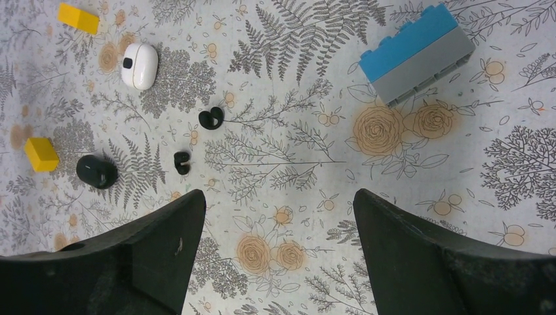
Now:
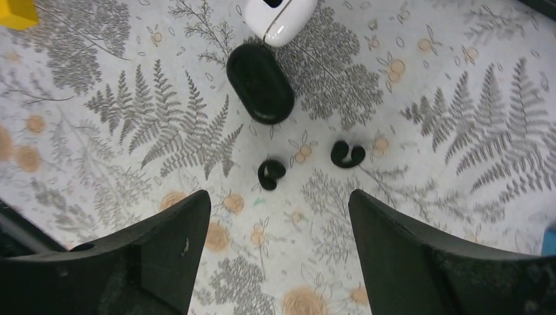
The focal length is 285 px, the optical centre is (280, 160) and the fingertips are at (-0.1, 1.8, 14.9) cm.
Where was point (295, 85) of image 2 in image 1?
[171, 100]
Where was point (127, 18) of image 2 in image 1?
[90, 127]
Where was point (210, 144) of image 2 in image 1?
[149, 168]
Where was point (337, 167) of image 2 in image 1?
[214, 131]
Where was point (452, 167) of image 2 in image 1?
[276, 78]
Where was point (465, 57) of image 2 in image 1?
[241, 13]
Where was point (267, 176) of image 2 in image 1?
[183, 165]
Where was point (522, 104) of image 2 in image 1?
[287, 10]
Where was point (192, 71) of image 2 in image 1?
[125, 132]
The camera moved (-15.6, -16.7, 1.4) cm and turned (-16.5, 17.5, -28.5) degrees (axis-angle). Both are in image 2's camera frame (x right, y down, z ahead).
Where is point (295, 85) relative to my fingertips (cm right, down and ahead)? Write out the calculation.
Match in image 1: (171, 100)
Lens distortion: small
With the camera's turn undone = (171, 100) rotated by (16.5, -17.5, 28.5) degrees = (115, -102)
Parallax in y = -102 − 85 = -187 px
Pixels from centre = -102 − 160 = -262 px
Depth = (focal length × move down − pixels from centre × move ahead) ÷ parallax = (285 × (-16.7) − (-262) × 1.4) ÷ (-187) = (-4759.5 − (-366.8)) ÷ (-187) = -4392.7 ÷ (-187) = 23.5 cm
Right of the camera = (x − centre x) × depth ÷ focal length = (295 − 280) × 23.5 ÷ 285 = 1.2 cm
Down from the camera = (y − centre y) × depth ÷ focal length = (85 − 160) × 23.5 ÷ 285 = -6.2 cm
Offset = (right, down, depth) − fingertips = (1.2, -6.2, 23.5) − (-0.1, 1.8, 14.9) = (1.3, -8.0, 8.6) cm
Between the fingers? no
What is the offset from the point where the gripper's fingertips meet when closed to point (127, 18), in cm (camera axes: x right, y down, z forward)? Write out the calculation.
Match in image 1: (90, 127)
Lens distortion: small
With the camera's turn undone = (90, 127) rotated by (16.5, -17.5, 28.5) degrees = (-30, -152)
Parallax in y = -152 − 18 = -170 px
Pixels from centre = -152 − 160 = -312 px
Depth = (focal length × move down − pixels from centre × move ahead) ÷ parallax = (285 × (-16.7) − (-312) × 1.4) ÷ (-170) = (-4759.5 − (-436.8)) ÷ (-170) = -4322.7 ÷ (-170) = 25.4 cm
Right of the camera ≈ -13.9 cm
Down from the camera ≈ -12.9 cm
Offset = (right, down, depth) − fingertips = (-13.9, -12.9, 25.4) − (-0.1, 1.8, 14.9) = (-13.8, -14.7, 10.5) cm
Between the fingers? no
